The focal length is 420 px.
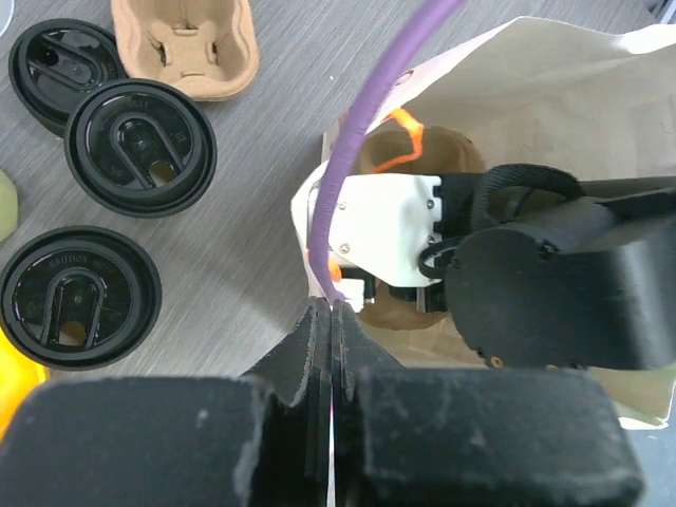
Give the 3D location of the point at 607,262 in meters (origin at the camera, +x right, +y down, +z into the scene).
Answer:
(0.069, 0.002, 0.106)

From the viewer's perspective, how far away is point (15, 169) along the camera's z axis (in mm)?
335

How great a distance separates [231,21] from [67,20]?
0.12 metres

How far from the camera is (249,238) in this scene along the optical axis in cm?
38.8

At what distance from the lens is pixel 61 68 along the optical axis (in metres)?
0.31

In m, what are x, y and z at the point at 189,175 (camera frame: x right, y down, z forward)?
(-0.092, -0.049, 0.256)

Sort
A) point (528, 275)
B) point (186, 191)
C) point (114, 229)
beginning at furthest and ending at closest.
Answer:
1. point (114, 229)
2. point (186, 191)
3. point (528, 275)

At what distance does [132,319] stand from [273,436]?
0.786ft

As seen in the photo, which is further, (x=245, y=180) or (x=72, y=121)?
(x=245, y=180)

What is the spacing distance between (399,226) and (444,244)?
0.082ft

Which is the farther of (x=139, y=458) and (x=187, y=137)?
(x=187, y=137)

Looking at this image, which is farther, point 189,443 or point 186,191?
point 186,191

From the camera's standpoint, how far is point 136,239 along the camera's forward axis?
359 millimetres

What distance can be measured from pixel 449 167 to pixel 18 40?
0.33 metres

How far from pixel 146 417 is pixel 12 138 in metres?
0.41

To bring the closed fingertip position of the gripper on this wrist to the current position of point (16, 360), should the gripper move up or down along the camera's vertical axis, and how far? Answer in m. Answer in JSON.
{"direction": "down", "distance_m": 0.060}

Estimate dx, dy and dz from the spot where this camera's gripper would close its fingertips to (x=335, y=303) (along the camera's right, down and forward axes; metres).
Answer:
(0.002, -0.003, -0.014)

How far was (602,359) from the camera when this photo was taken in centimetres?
11.2

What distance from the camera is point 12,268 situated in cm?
23.6

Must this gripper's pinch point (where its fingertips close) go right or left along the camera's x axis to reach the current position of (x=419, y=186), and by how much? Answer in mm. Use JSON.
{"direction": "right", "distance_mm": 43}

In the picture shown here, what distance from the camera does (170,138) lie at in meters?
0.26

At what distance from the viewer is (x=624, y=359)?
107 mm

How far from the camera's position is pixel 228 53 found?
13.85 inches

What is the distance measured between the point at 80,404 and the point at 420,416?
2.7 cm

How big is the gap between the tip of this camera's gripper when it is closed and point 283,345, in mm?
52

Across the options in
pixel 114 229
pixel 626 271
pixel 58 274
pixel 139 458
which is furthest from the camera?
pixel 114 229

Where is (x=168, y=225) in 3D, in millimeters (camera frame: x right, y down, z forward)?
(-152, -27, 368)
